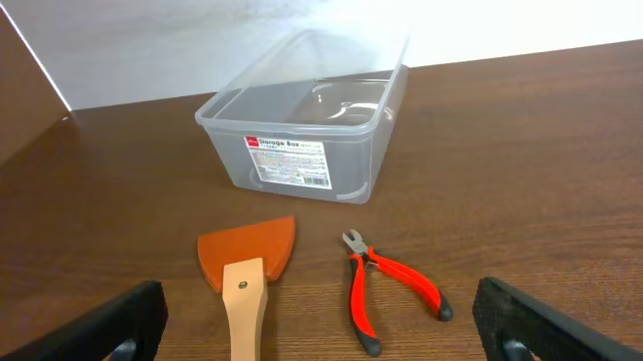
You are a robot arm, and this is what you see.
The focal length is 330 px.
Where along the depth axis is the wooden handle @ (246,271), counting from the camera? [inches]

10.9 inches

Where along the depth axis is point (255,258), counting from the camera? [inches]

11.2 inches

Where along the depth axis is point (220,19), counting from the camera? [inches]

21.4 inches

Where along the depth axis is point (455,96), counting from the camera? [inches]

19.2 inches

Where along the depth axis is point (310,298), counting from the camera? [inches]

10.5 inches

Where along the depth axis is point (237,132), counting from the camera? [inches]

12.2 inches

